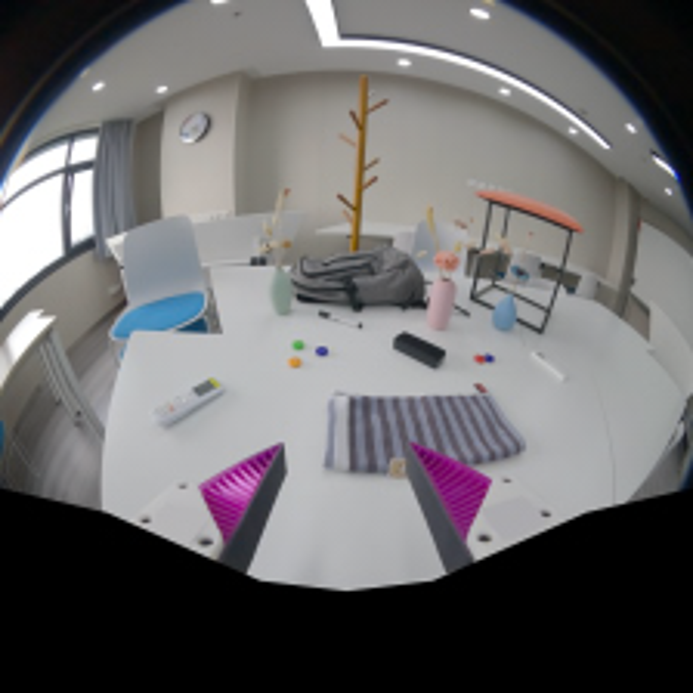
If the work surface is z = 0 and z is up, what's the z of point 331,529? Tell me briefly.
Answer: It's 0 mm up.
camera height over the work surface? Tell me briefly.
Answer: It's 372 mm up.
